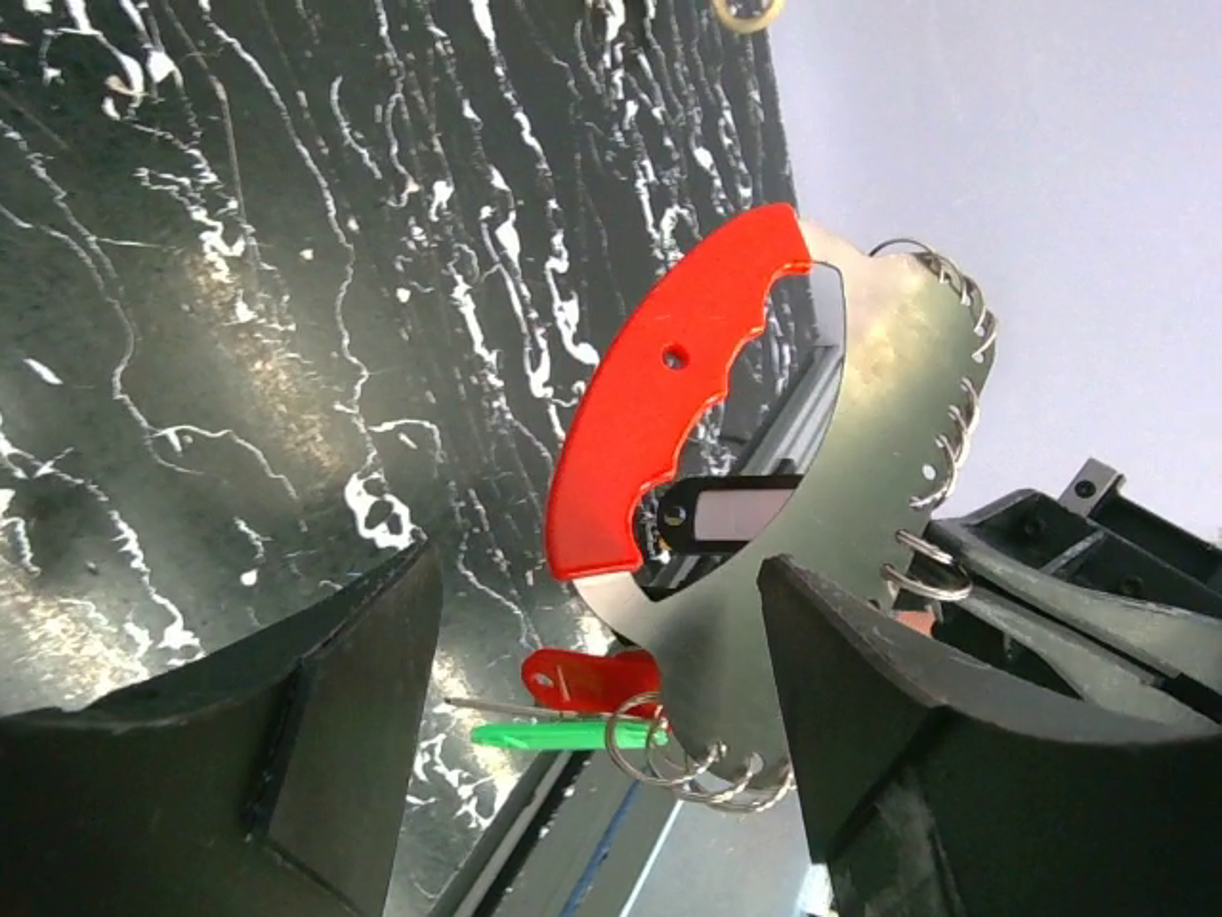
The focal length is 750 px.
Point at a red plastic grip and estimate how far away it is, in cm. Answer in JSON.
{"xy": [669, 363], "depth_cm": 17.9}
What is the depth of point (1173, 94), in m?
0.596
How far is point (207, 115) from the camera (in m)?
0.256
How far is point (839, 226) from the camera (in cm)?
78.0
